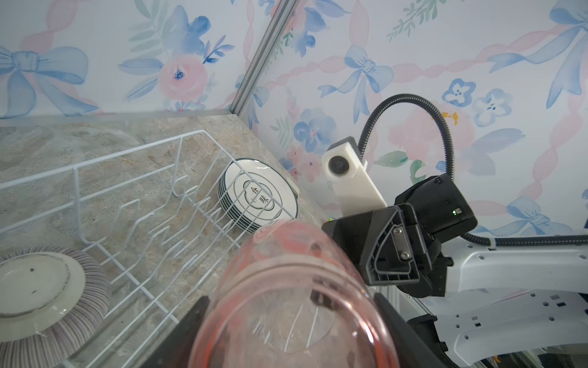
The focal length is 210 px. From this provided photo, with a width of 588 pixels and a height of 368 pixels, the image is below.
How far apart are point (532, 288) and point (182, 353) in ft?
1.312

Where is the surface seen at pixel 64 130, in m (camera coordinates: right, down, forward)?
(-0.379, -0.093, 0.348)

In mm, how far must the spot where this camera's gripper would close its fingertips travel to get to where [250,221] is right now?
324

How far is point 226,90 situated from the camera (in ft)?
2.228

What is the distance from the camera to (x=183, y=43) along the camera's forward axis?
0.464m

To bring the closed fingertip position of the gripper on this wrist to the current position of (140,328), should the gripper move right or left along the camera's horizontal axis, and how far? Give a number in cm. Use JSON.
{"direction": "left", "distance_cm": 18.7}

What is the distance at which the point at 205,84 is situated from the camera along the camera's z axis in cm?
59.6

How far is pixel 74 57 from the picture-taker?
33.9 cm

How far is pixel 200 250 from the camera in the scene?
365mm

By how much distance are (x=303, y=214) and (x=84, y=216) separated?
0.465 meters

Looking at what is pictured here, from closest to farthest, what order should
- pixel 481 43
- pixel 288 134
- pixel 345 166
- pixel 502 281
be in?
pixel 345 166 → pixel 502 281 → pixel 481 43 → pixel 288 134

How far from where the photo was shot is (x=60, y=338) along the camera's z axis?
0.591 ft

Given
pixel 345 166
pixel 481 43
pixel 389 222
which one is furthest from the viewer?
pixel 481 43

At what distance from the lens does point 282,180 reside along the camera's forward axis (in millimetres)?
565

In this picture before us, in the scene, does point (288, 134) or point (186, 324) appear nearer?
point (186, 324)

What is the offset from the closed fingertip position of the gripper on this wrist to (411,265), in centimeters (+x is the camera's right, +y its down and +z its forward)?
(11.3, 1.5, 9.5)

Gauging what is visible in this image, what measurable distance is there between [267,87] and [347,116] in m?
0.293

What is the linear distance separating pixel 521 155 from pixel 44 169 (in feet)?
3.022

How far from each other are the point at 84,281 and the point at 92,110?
0.368m

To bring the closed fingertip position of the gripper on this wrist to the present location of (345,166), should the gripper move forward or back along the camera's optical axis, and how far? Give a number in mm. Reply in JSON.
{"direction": "forward", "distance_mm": 120}

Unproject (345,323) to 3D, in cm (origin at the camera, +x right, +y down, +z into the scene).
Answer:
(1.9, 4.1, 6.7)

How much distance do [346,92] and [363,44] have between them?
0.115 m

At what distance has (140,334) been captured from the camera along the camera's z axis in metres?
0.255

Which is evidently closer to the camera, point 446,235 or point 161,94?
point 446,235

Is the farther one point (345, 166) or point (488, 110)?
point (488, 110)

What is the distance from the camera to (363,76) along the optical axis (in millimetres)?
577

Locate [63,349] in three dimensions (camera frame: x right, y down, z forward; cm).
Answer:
(-20.3, 13.4, 18.5)
